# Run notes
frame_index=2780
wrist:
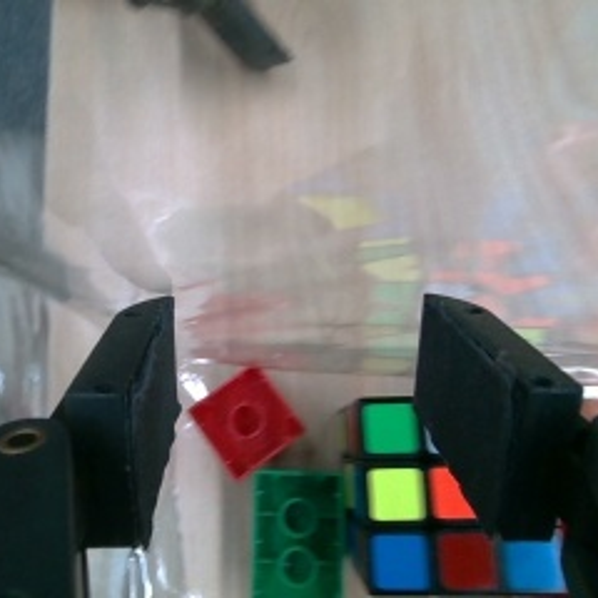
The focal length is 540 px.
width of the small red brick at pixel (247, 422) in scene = 0.031m
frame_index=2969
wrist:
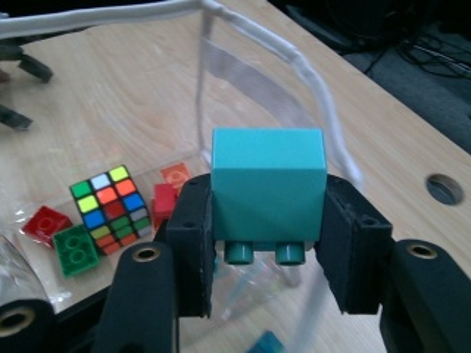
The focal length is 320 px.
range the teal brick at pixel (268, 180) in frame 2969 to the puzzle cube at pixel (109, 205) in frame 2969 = 0.236m
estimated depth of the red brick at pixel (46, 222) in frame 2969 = 0.317m
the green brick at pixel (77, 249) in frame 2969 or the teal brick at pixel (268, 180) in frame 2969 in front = The teal brick
